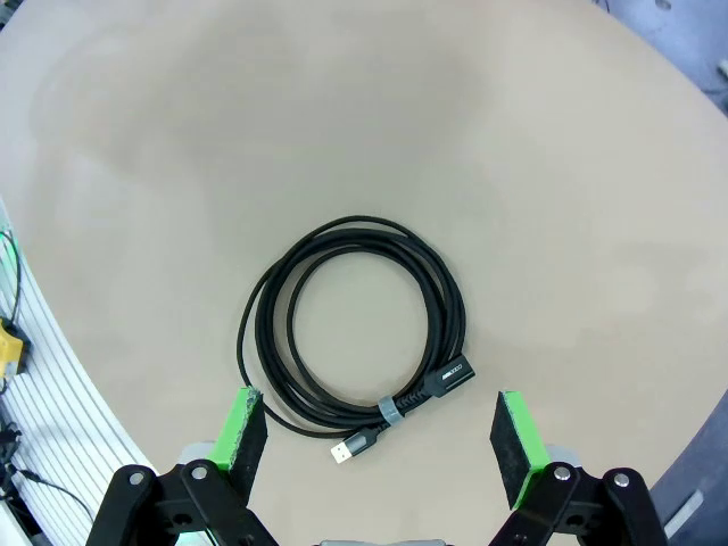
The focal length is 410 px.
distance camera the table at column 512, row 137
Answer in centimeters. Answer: Around 28.6 cm.
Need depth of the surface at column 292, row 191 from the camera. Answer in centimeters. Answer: I'd say 31.4 cm.
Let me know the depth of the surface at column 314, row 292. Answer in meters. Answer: Roughly 0.304 m.
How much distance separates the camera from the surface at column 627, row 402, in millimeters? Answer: I'd estimate 255 mm.
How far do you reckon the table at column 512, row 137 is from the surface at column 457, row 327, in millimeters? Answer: Looks like 149 mm.
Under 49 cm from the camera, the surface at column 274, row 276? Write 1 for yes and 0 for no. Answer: 1
